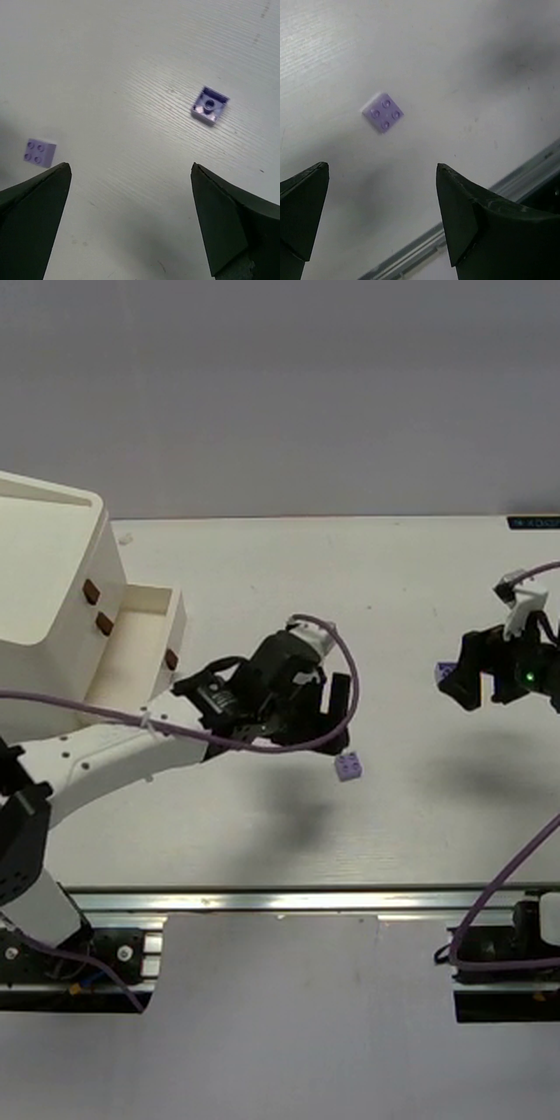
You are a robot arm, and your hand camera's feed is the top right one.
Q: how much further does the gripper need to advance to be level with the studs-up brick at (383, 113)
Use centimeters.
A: 9.8 cm.
